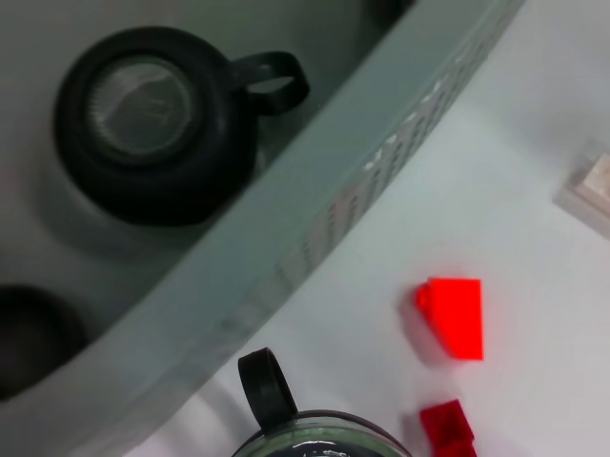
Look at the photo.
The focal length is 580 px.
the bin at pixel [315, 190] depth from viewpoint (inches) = 3.4
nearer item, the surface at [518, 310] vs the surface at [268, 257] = surface at [268, 257]
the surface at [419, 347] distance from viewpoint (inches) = 9.3
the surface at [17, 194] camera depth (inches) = 9.8
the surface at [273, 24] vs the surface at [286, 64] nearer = surface at [286, 64]
